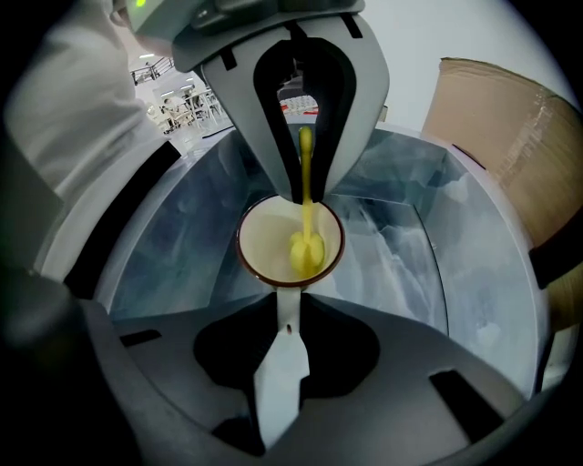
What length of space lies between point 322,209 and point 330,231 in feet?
0.067

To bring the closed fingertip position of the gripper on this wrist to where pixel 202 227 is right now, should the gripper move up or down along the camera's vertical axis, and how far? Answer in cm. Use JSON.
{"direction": "up", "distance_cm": 5.3}

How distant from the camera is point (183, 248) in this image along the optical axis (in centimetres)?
11.5

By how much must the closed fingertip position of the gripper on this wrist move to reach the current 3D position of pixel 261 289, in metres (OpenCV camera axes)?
(-0.030, 0.025, 0.057)

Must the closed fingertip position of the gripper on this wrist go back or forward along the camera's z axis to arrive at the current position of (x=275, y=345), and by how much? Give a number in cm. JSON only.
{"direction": "forward", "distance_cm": 2.0}

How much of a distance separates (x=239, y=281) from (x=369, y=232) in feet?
0.685

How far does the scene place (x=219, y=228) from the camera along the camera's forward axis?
0.172 metres

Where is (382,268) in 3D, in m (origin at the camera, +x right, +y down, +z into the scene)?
(0.130, 0.057, 0.171)

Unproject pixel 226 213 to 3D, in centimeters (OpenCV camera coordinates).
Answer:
(-9.3, -2.1, 18.5)

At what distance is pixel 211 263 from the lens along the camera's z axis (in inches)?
6.31

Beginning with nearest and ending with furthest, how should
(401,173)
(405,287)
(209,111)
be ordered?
1. (405,287)
2. (401,173)
3. (209,111)

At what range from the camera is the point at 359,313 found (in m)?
0.060

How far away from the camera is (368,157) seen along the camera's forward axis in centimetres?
17.9

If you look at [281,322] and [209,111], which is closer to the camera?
[281,322]

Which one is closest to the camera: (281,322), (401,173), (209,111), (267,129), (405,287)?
(267,129)

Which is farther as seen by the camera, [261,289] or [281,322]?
[261,289]

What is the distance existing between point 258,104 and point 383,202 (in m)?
0.273

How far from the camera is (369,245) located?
0.630 feet

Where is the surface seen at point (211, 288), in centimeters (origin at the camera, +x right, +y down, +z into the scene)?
(-10.5, 8.1, 15.9)

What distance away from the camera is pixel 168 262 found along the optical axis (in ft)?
0.315

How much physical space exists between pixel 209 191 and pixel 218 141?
0.222 ft

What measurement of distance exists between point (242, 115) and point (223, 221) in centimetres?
15.0

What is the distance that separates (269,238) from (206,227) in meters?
0.084

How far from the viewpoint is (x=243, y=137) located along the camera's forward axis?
0.067 meters

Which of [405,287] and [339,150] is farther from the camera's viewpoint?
[405,287]

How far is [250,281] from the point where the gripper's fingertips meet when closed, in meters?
0.080

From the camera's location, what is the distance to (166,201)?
9.2cm
